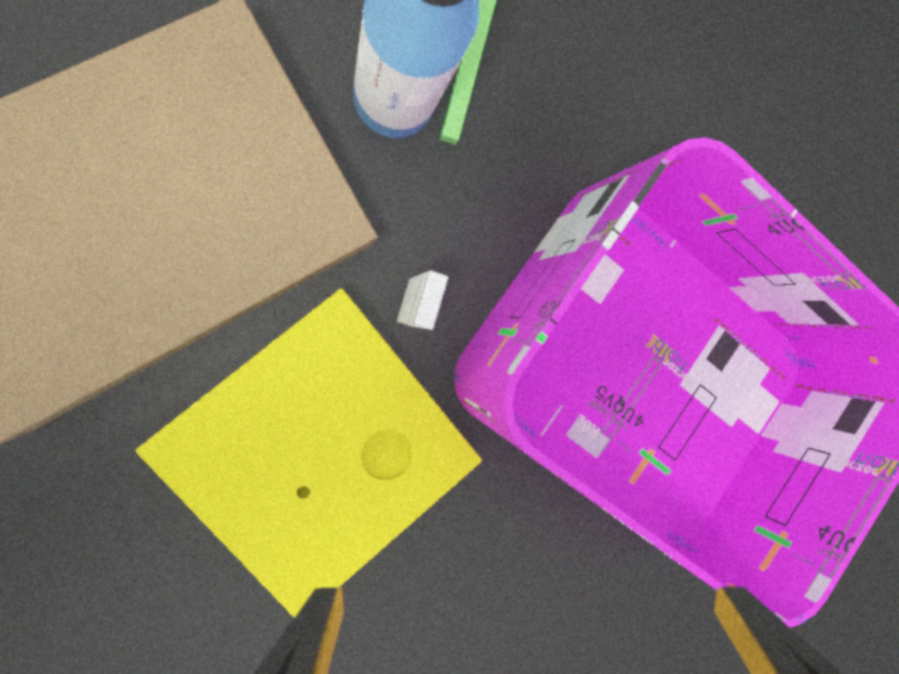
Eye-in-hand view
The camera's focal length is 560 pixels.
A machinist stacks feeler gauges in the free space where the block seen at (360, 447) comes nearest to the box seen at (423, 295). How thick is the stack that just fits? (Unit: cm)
1.3
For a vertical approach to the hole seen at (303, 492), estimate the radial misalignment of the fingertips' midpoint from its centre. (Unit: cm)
6.0
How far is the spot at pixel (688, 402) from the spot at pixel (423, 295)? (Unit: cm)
19.7
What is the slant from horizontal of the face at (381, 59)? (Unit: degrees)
90
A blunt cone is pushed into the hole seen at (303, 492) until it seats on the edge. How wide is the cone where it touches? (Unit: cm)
0.7
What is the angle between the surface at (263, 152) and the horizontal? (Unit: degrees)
0
